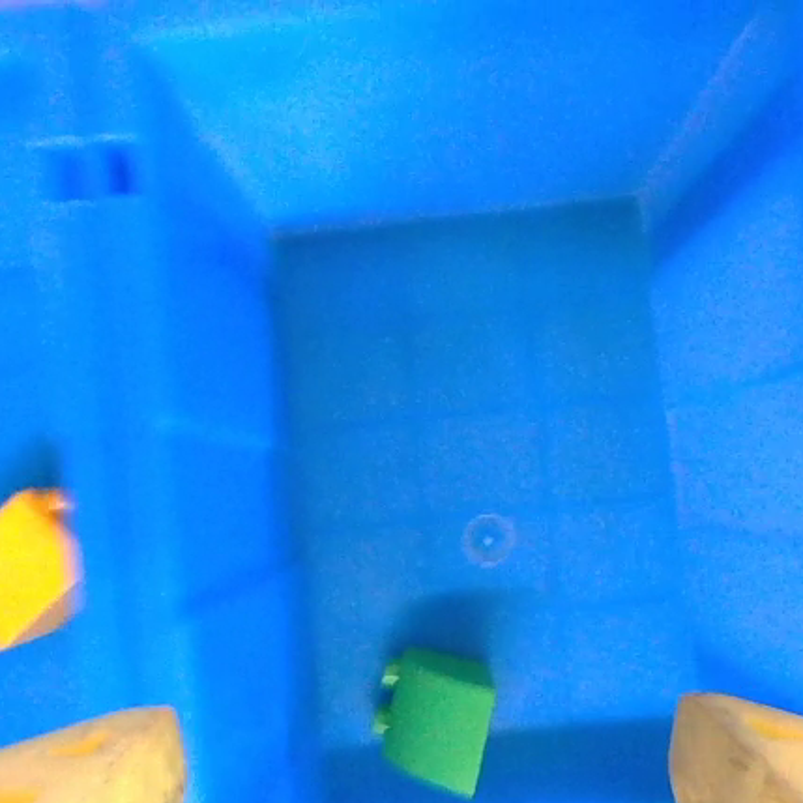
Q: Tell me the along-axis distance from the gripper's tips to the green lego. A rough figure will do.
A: About 0.09 meters, forward only.
